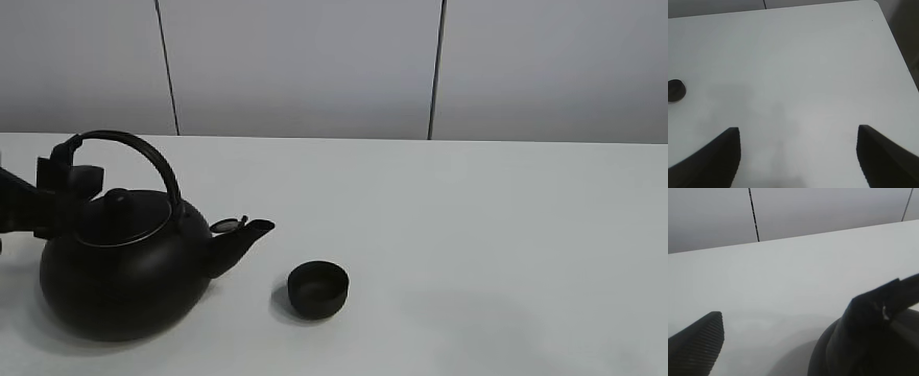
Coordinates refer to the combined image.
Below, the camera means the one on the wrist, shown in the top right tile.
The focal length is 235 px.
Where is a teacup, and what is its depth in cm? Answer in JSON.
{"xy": [674, 89], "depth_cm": 44.8}
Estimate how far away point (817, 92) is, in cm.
44.2
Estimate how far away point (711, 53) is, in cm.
52.2
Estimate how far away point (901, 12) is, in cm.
72.7
